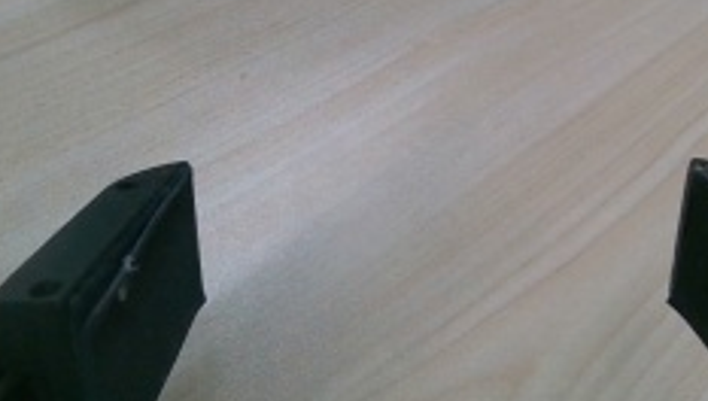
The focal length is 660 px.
How far into the scene is the surface at (654, 390), counting from the camera?
(A) 14.5 cm
(B) 29.0 cm
(C) 20.5 cm
A

How far into the scene is the surface at (487, 59), counting from the camera?
(A) 183.7 cm
(B) 17.3 cm
(C) 83.6 cm
(D) 38.0 cm
B

How far into the scene is the surface at (484, 220), counting from the camera?
(A) 8.5 cm
(B) 27.8 cm
(C) 50.4 cm
(D) 15.3 cm
D

How far into the scene is the surface at (676, 372), counting from the camera?
(A) 6.8 cm
(B) 14.8 cm
B

How far into the scene is the surface at (284, 189), counting from the camera?
(A) 14.6 cm
(B) 7.0 cm
A

How far into the scene is the surface at (278, 180), counting from the camera?
(A) 14.6 cm
(B) 7.2 cm
A

